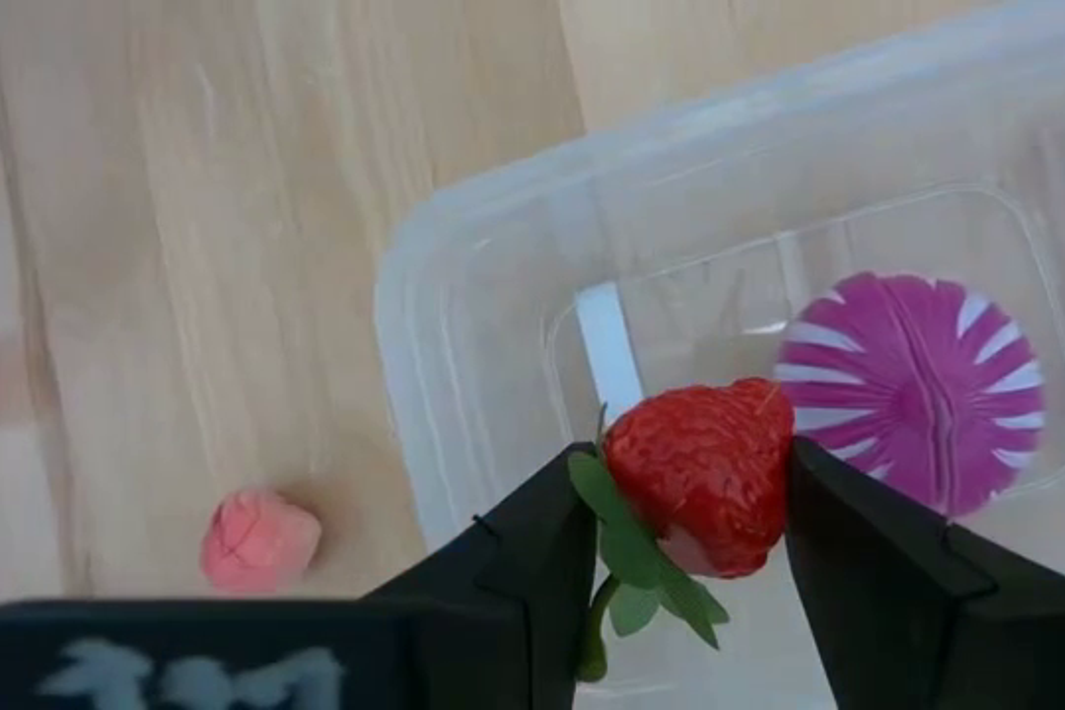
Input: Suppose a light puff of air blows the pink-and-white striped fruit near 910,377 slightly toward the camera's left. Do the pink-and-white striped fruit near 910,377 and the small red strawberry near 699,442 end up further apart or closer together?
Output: closer together
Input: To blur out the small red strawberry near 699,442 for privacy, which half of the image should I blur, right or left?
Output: right
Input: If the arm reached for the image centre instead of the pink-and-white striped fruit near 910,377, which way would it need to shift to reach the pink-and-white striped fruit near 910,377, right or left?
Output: right
